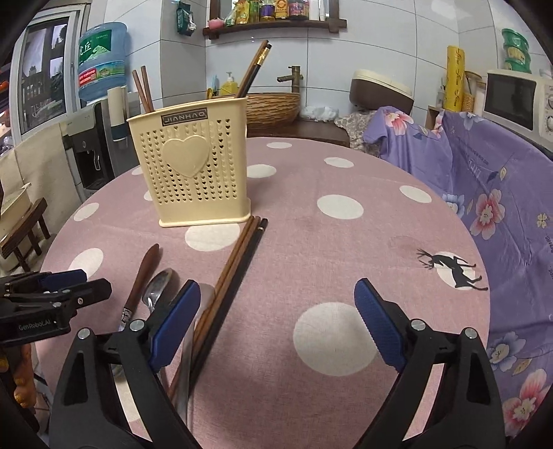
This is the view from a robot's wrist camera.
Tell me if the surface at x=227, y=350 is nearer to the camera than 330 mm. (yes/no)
Yes.
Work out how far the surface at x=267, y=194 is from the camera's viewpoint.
Approx. 338 mm.
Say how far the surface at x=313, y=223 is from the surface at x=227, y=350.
Approx. 187 mm.
